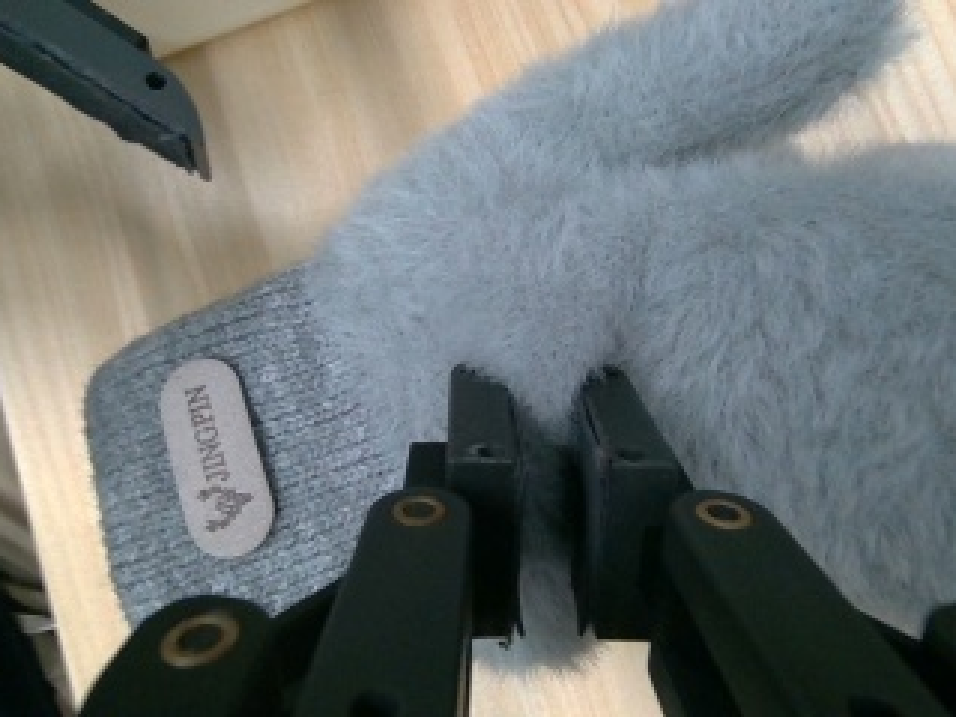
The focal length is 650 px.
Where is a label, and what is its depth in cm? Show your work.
Location: (219, 473)
Opposite edges: (191, 361), (239, 553)
Size in pixels = √((239 - 191)² + (553 - 361)²) = 198 px
True size ≈ 3.2 cm
Depth = focal length × true size / size in pixels = 650 × 3.2 / 198 = 10.5 cm
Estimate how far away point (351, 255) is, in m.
0.108
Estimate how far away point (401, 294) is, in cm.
10.2
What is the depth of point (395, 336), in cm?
10.1
